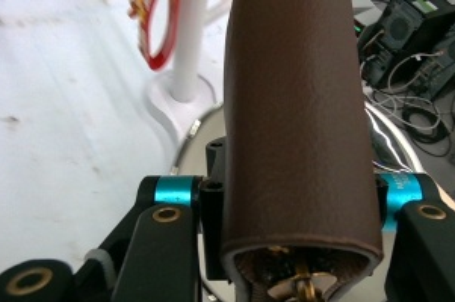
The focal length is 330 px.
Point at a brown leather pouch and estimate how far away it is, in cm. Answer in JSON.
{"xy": [301, 204], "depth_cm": 6.7}
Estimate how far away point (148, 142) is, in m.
0.259
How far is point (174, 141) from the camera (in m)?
0.259
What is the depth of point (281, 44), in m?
0.079
